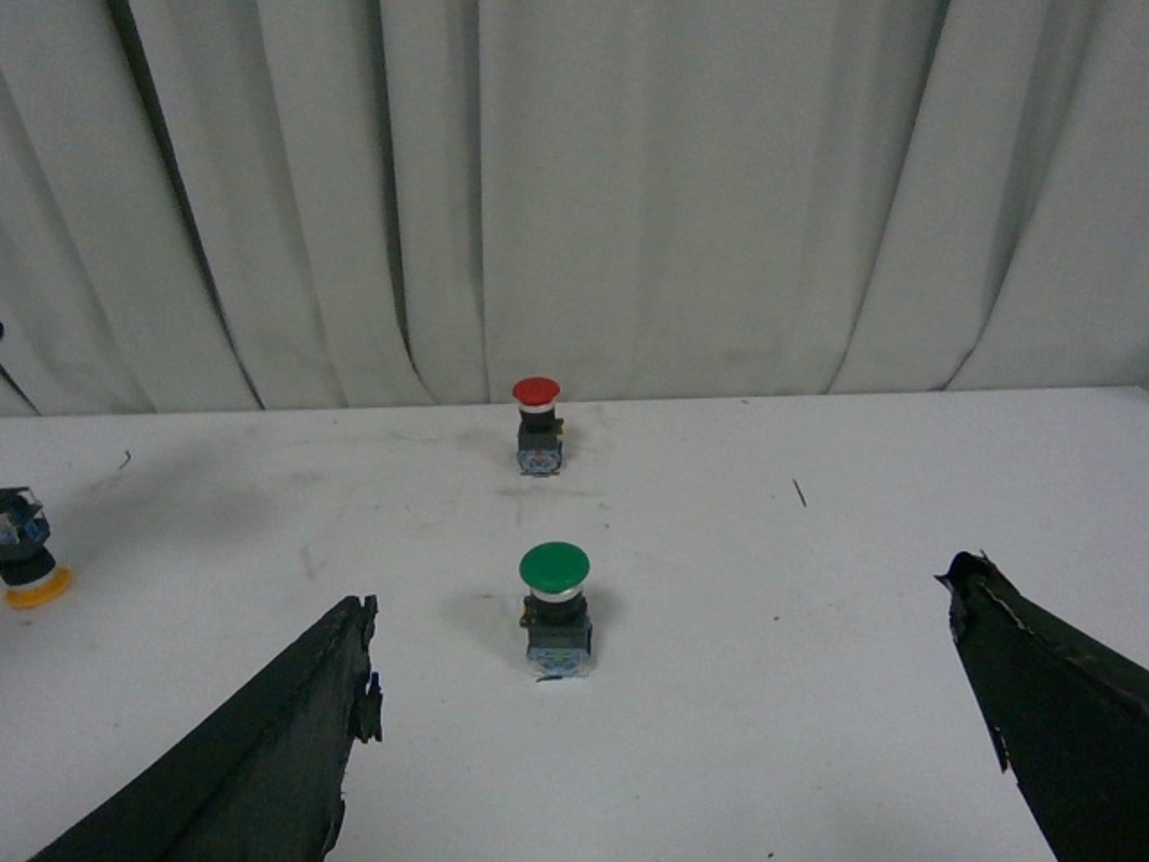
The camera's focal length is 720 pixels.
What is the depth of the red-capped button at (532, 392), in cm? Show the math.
True size ~ 3.7 cm
Edges: (512, 392), (559, 392)
Size in pixels = 559 - 512 = 47 px
Depth = focal length * true size / size in pixels = 720 * 3.7 / 47 = 56.7 cm
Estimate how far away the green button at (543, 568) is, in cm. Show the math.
True size ~ 3.7 cm
Edges: (519, 568), (587, 568)
Size in pixels = 587 - 519 = 68 px
Depth = focal length * true size / size in pixels = 720 * 3.7 / 68 = 39.2 cm
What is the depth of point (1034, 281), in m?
0.611
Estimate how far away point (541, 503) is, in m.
0.563
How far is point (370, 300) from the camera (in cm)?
62.2
